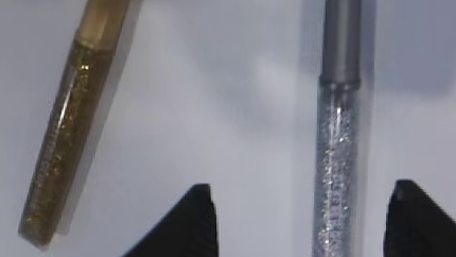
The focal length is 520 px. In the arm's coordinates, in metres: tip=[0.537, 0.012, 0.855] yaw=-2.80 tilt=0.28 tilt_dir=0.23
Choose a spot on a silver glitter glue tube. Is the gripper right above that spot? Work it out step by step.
Silver glitter glue tube: pixel (335, 160)
Spot straight below the gripper: (338, 105)
Error right in the picture ≈ 0.000 m
Error up in the picture ≈ -0.019 m
Picture right, in the arm's axes = (cos(yaw), sin(yaw)) = (cos(-2.80), sin(-2.80)) = (-0.942, -0.335)
Picture up, in the arm's axes = (-sin(yaw), cos(yaw)) = (0.335, -0.942)
Move = error right × picture right + error up × picture up = 0.000 × (-0.942, -0.335) + (-0.019) × (0.335, -0.942) = (-0.006, 0.018) m
Target = tip + move = (0.537, 0.012) + (-0.006, 0.018) = (0.531, 0.030) m
Distance to move = √((-0.006)² + 0.018²) = 0.019 m
Lined up (within 0.02 m)? 0.019 < 0.02, so yes
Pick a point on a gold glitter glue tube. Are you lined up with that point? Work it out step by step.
Gold glitter glue tube: pixel (71, 123)
Spot straight below the gripper: (338, 105)
Error right in the picture ≈ -0.101 m
Error up in the picture ≈ -0.019 m
Picture right, in the arm's axes = (cos(yaw), sin(yaw)) = (cos(-2.80), sin(-2.80)) = (-0.942, -0.335)
Picture up, in the arm's axes = (-sin(yaw), cos(yaw)) = (0.335, -0.942)
Move = error right × picture right + error up × picture up = -0.101 × (-0.942, -0.335) + (-0.019) × (0.335, -0.942) = (0.089, 0.052) m
Target = tip + move = (0.537, 0.012) + (0.089, 0.052) = (0.626, 0.064) m
Distance to move = √(0.089² + 0.052²) = 0.103 m
Lined up (within 0.02 m)? 0.103 ≥ 0.02, so no
